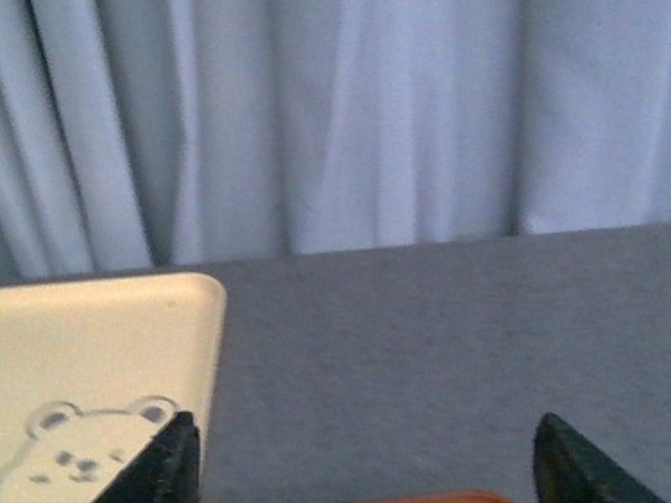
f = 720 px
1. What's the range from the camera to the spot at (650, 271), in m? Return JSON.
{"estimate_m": 0.532}
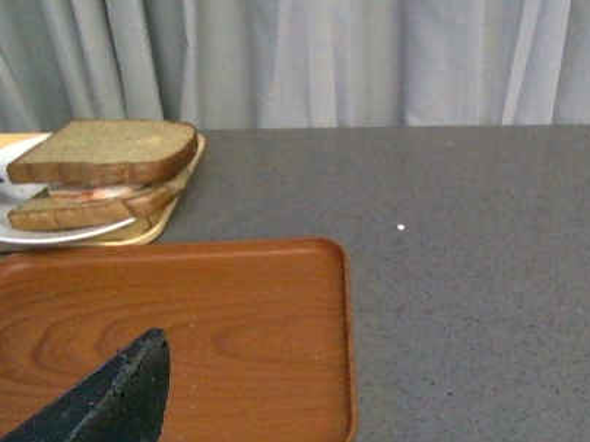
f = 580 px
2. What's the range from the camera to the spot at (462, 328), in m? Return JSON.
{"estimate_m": 0.425}
